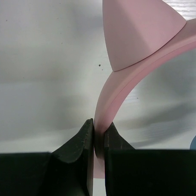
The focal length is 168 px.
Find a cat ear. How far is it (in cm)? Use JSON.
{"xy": [137, 30], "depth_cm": 8.8}
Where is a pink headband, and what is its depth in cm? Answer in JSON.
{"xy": [115, 94], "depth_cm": 10.0}
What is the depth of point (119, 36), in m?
0.10
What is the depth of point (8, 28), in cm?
15.0
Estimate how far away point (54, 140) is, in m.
0.22
